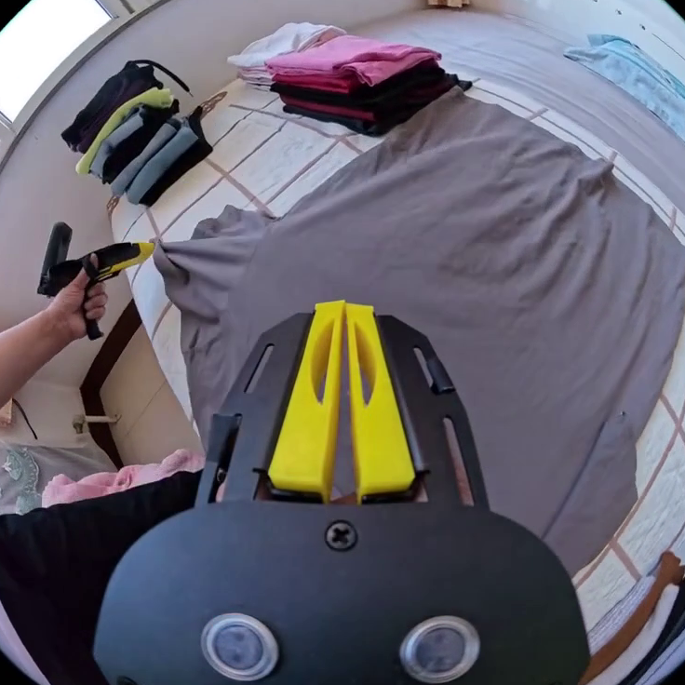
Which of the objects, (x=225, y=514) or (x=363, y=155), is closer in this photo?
(x=225, y=514)

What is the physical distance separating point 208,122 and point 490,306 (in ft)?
3.224

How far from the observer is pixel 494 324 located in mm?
272

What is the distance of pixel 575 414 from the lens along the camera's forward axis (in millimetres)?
223

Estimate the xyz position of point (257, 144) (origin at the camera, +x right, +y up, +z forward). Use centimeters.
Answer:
(-19.9, 45.5, 48.1)

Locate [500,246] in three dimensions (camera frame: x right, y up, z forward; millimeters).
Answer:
(207, 126, 292)

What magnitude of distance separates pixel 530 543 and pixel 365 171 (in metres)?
0.464

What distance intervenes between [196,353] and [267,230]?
0.728 feet

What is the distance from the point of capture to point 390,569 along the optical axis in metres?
0.040

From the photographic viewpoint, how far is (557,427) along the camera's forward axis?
22.6cm

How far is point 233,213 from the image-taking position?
1.383 feet

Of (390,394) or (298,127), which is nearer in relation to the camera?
(390,394)

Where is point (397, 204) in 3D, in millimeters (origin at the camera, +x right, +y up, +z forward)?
(80, 199, 341)

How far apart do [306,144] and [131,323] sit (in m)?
1.589

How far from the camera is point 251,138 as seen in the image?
498mm

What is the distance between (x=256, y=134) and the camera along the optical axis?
497 mm

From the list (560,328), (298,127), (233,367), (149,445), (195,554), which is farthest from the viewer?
(149,445)

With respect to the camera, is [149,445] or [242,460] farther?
[149,445]

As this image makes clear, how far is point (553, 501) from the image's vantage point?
202 millimetres

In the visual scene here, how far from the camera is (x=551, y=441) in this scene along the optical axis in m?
0.224

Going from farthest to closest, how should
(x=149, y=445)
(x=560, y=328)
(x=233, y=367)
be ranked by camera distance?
(x=149, y=445) → (x=233, y=367) → (x=560, y=328)

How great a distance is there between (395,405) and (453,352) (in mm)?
224
